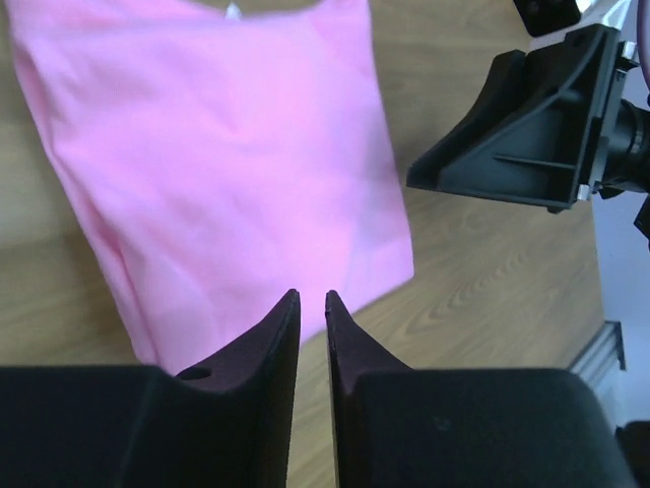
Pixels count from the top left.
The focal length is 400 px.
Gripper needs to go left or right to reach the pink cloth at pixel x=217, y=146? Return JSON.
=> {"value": "left"}
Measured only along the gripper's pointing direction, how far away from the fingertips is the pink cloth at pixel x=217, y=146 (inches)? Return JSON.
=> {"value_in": 4}
